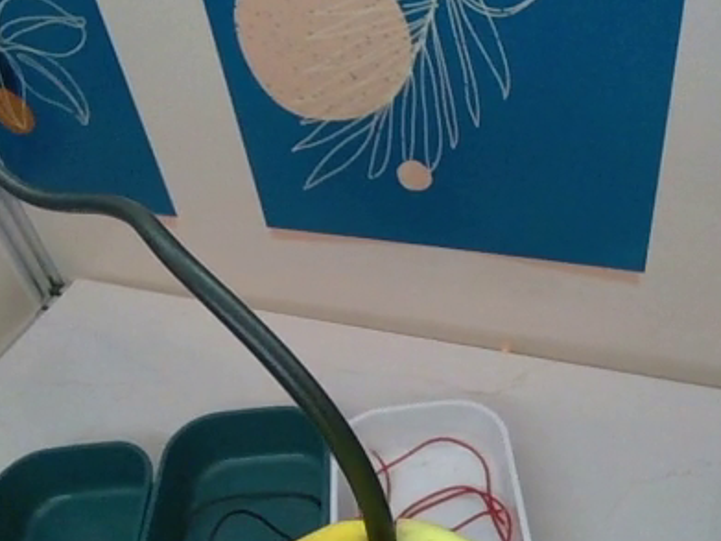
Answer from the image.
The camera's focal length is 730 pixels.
Prompt: How much distance separates the camera from pixel (445, 167)?
a: 70 centimeters
b: 42 centimeters
Response: a

Prompt: How long would a straight line from pixel (209, 364) to pixel (445, 167) be?
a: 22 centimeters
b: 38 centimeters
c: 63 centimeters
Response: b

Prompt: What is the depth value of pixel (209, 364)?
a: 49 centimeters
b: 87 centimeters
Response: b

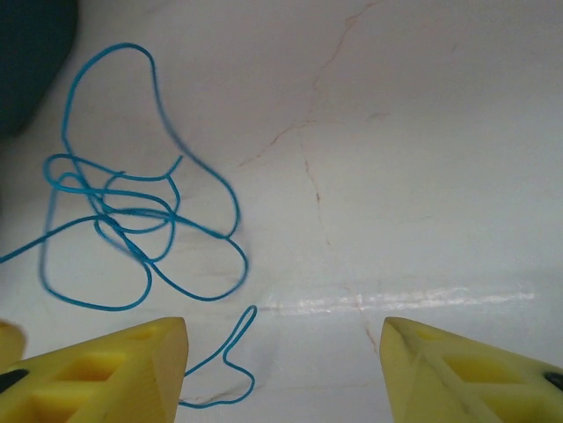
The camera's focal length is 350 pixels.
Prompt: How much distance separates the camera from pixel (442, 379)?
a: 3 centimeters
b: 6 centimeters
Response: b

Prompt: How long would a straight line from pixel (442, 379) to pixel (62, 116) be?
a: 25 centimeters
b: 255 centimeters
c: 118 centimeters
d: 54 centimeters
Response: a

Prompt: What is the depth value of pixel (59, 288)?
a: 78 centimeters
b: 16 centimeters
c: 46 centimeters
d: 27 centimeters
Response: d

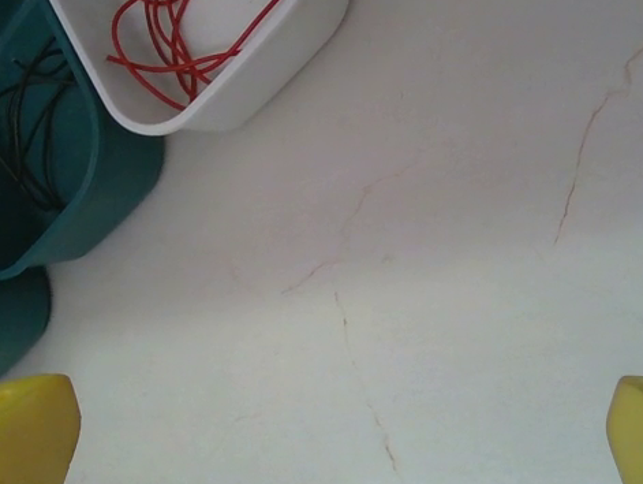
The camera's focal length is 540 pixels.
Prompt: How much distance separates the camera from pixel (12, 373)?
a: 139 centimeters
b: 241 centimeters
c: 80 centimeters
d: 46 centimeters
Response: d

Prompt: How long would a straight line from pixel (12, 373) to pixel (474, 219) be?
a: 85 centimeters
b: 41 centimeters
Response: b

Prompt: What is the depth value of pixel (598, 371)?
a: 43 centimeters
b: 25 centimeters
Response: b

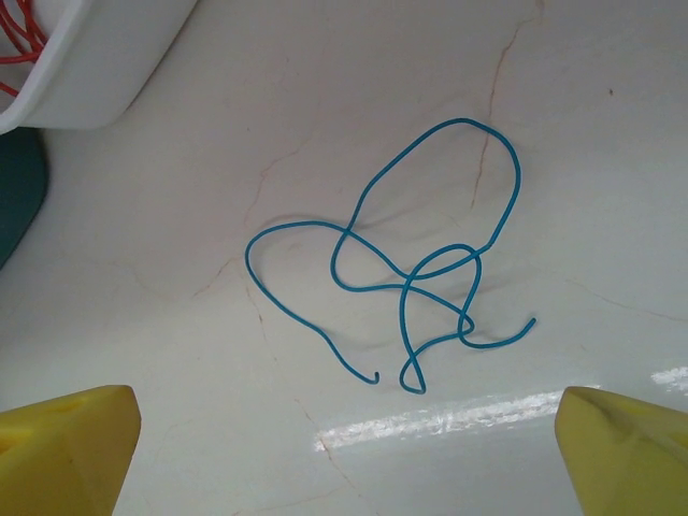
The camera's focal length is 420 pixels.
Prompt: How much distance separates the camera from pixel (445, 204)?
a: 9 centimeters
b: 4 centimeters
c: 18 centimeters
Response: c

Prompt: How long would a straight line from pixel (386, 432) to pixel (445, 204) be?
a: 3 centimeters
b: 8 centimeters
c: 11 centimeters
d: 5 centimeters
Response: c

Prompt: What is the depth value of pixel (139, 201)?
a: 10 centimeters
b: 16 centimeters
c: 24 centimeters
Response: c

